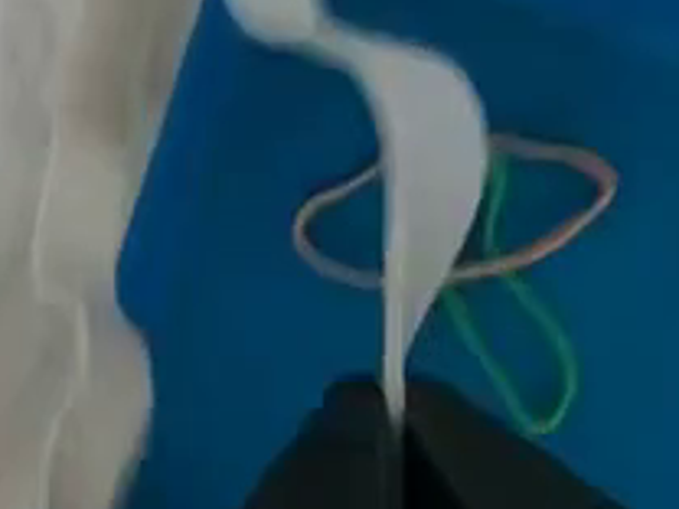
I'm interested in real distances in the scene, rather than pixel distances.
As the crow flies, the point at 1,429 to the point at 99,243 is 0.06 m.
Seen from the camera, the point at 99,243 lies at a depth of 0.26 m.
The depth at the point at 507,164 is 0.26 m.
